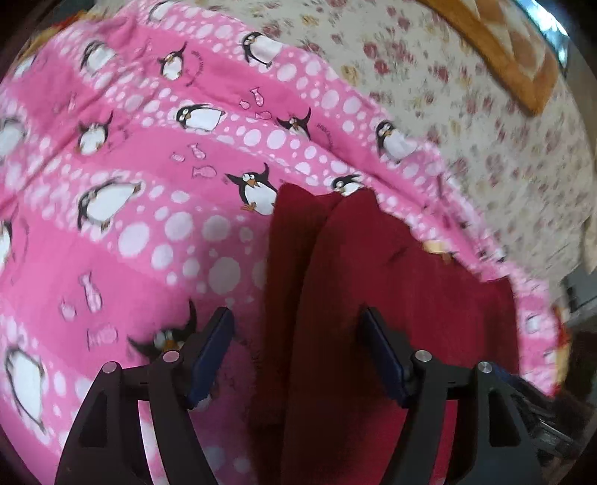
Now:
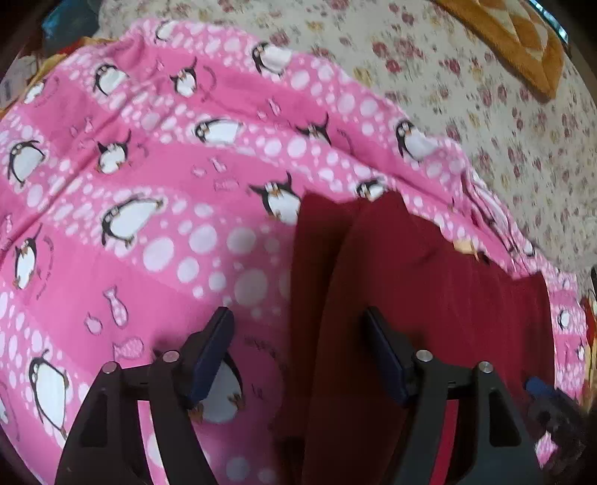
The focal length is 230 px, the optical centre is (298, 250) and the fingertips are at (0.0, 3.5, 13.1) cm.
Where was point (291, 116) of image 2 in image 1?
[273, 108]
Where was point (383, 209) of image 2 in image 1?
[358, 205]
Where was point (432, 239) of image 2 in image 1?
[403, 238]
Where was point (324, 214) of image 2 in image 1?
[302, 207]
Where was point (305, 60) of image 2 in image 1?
[294, 54]
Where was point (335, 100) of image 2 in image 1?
[319, 95]
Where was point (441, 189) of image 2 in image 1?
[415, 190]
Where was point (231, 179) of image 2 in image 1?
[209, 167]
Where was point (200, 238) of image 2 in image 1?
[175, 224]
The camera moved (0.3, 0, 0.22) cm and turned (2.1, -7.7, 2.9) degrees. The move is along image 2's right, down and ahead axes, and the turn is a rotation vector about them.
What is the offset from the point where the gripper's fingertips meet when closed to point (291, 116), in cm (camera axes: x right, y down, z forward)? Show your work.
Match in image 1: (273, 108)
Lens distortion: too large to triangulate
Depth by eye ≈ 23.3 cm
Right of the camera ≈ -0.8 cm
Down from the camera ≈ -15.4 cm
Offset = (right, down, depth) − fingertips = (-0.8, -15.4, 23.3) − (0.0, 3.5, 13.1) = (-0.8, -18.9, 10.2) cm
Between the fingers? no
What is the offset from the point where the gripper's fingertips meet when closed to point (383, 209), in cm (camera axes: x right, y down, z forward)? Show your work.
Match in image 1: (358, 205)
Lens distortion: small
Corrected for the turn = (358, 205) rotated by (-2.1, 7.7, -2.9) degrees = (390, 208)
Disparity in x = 390 − 383 = 7 px, too small to triangulate
Depth by eye ≈ 15.1 cm
Right of the camera ≈ 5.9 cm
Down from the camera ≈ -2.9 cm
Offset = (right, down, depth) − fingertips = (5.9, -2.9, 15.1) − (0.0, 3.5, 13.1) = (5.9, -6.4, 2.0) cm
Between the fingers? no
